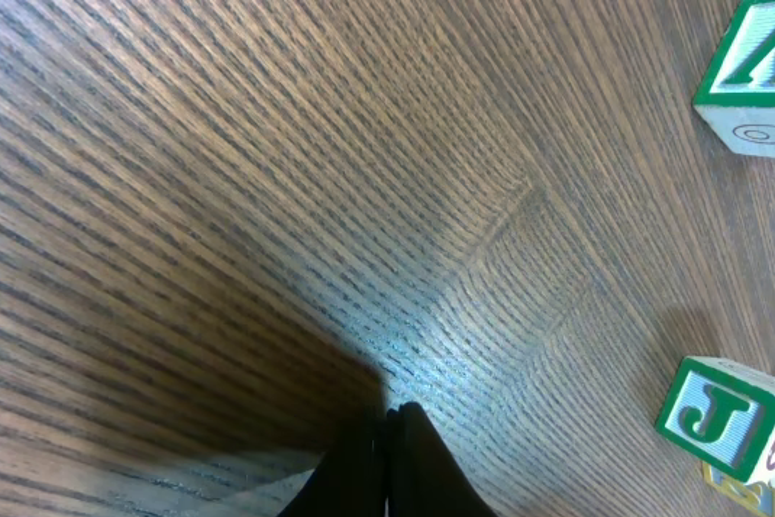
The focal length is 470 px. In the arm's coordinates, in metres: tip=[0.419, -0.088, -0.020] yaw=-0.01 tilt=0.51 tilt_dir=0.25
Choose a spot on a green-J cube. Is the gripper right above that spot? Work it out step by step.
Green-J cube: at (736, 414)
Where the gripper would land: (377, 418)
Offset right in the image ~ 0.115 m
Offset up in the image ~ -0.028 m
Image right, in the arm's axes = (cos(yaw), sin(yaw)) = (cos(-0.01), sin(-0.01)) = (1.000, -0.010)
Image up, in the arm's axes = (-sin(yaw), cos(yaw)) = (0.010, 1.000)
Move = offset right * image right + offset up * image up = 0.115 * (1.000, -0.010) + (-0.028) * (0.010, 1.000) = (0.115, -0.029) m
Target = tip + move = (0.419, -0.088) + (0.115, -0.029) = (0.534, -0.117) m
Distance to move = sqrt(0.115**2 + (-0.029)**2) = 0.119 m
Lined up (within 0.02 m)? 0.119 >= 0.02, so no
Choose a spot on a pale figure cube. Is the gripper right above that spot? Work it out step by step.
Pale figure cube: at (771, 102)
Where the gripper would land: (377, 418)
Offset right in the image ~ 0.093 m
Offset up in the image ~ 0.064 m
Image right, in the arm's axes = (cos(yaw), sin(yaw)) = (cos(-0.01), sin(-0.01)) = (1.000, -0.010)
Image up, in the arm's axes = (-sin(yaw), cos(yaw)) = (0.010, 1.000)
Move = offset right * image right + offset up * image up = 0.093 * (1.000, -0.010) + 0.064 * (0.010, 1.000) = (0.094, 0.063) m
Target = tip + move = (0.419, -0.088) + (0.094, 0.063) = (0.513, -0.025) m
Distance to move = sqrt(0.094**2 + 0.063**2) = 0.113 m
Lined up (within 0.02 m)? 0.113 >= 0.02, so no
